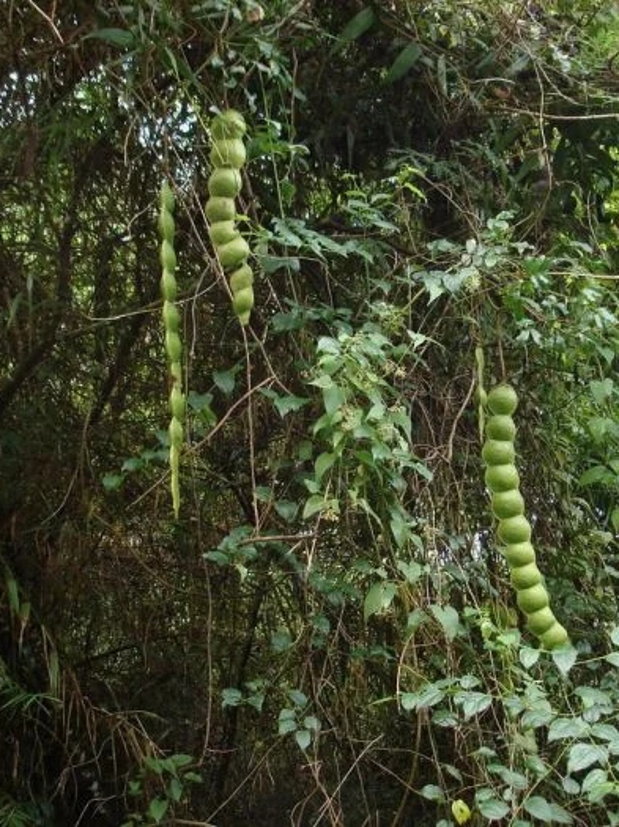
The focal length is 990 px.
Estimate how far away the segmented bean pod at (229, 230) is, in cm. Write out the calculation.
Opposite edges: (229, 109), (240, 324)
Physical span ≈ 34.9 cm
Apparent span = √((240 − 229)² + (324 − 109)²) = 215 px
Depth = focal length × physical span / apparent span = 990 × 34.9 / 215 = 160.7 cm
